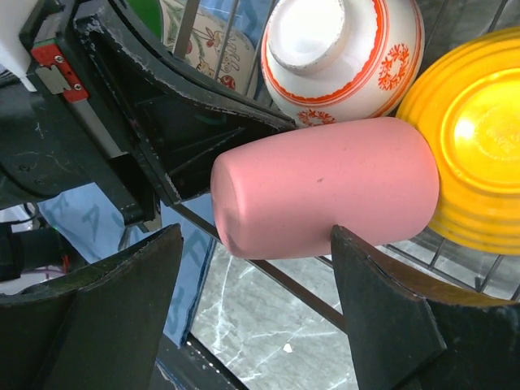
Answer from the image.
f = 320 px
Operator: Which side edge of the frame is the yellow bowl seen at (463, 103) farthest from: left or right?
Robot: left
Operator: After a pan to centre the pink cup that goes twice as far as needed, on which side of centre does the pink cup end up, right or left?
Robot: left
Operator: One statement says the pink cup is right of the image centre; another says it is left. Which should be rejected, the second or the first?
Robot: the second
